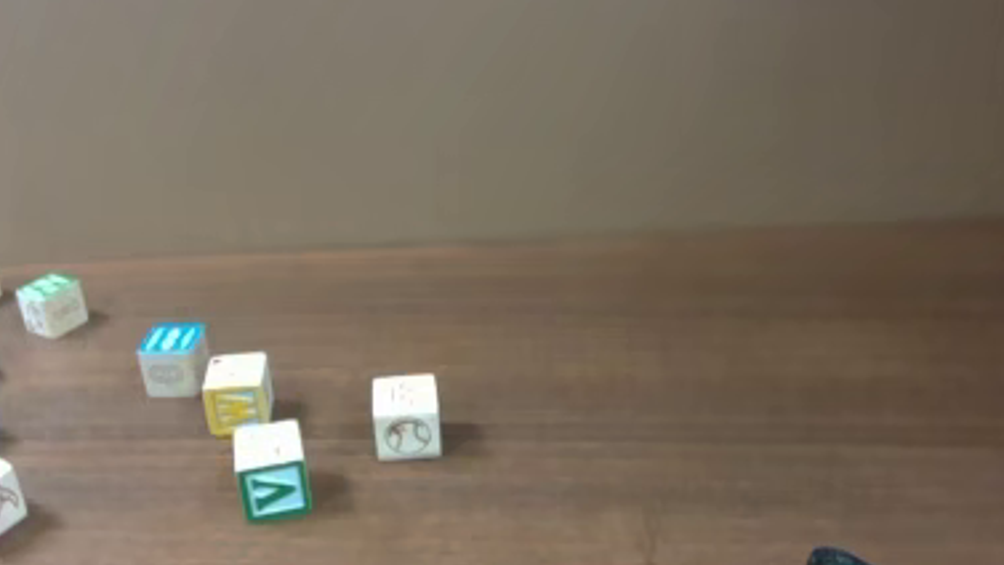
Set the gripper width for the green-faced cube seen at (x=270, y=470): how wide is it? 2.8 centimetres
What length does the green-faced cube seen at (x=270, y=470) have? 4.0 centimetres
